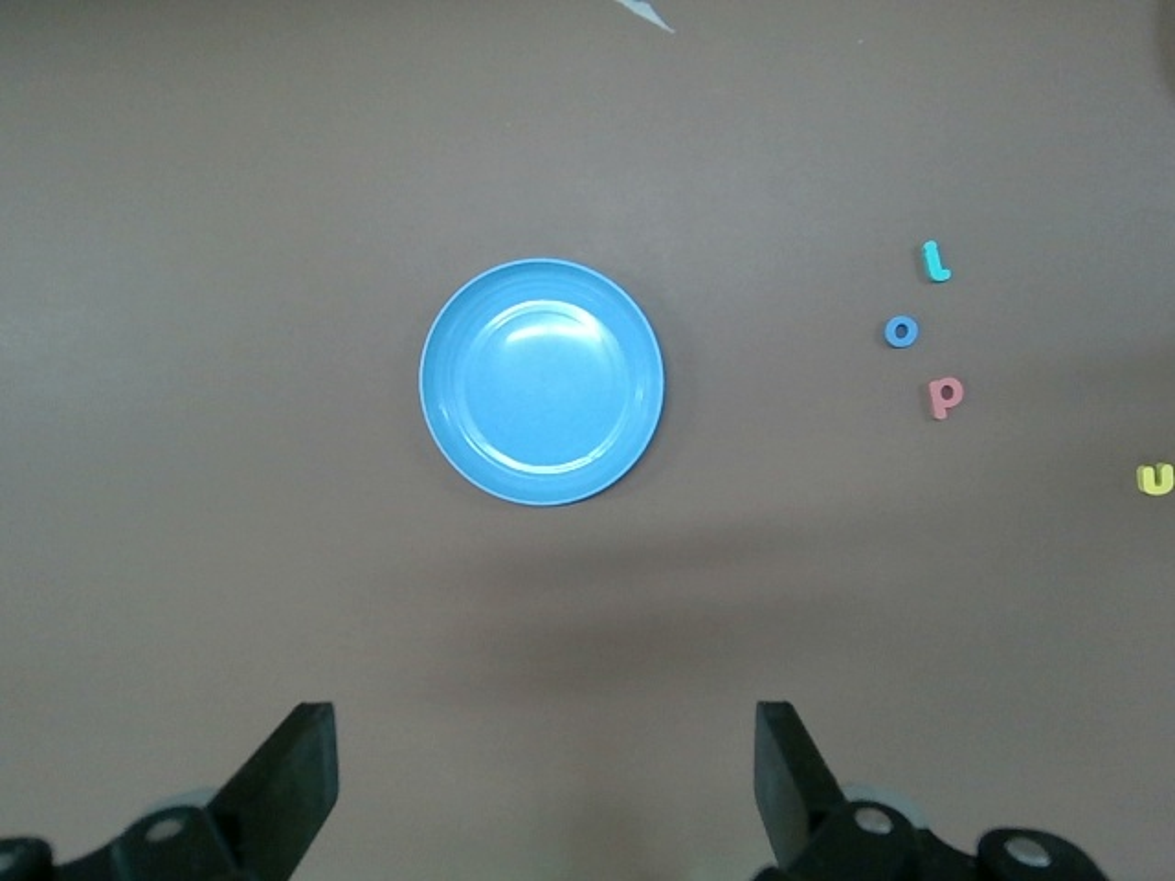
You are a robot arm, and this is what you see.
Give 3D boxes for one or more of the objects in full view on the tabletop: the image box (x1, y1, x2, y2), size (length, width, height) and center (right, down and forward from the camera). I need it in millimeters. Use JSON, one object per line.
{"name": "blue plate", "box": [420, 259, 665, 505], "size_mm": [193, 191, 17], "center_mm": [-38, -46, 585]}

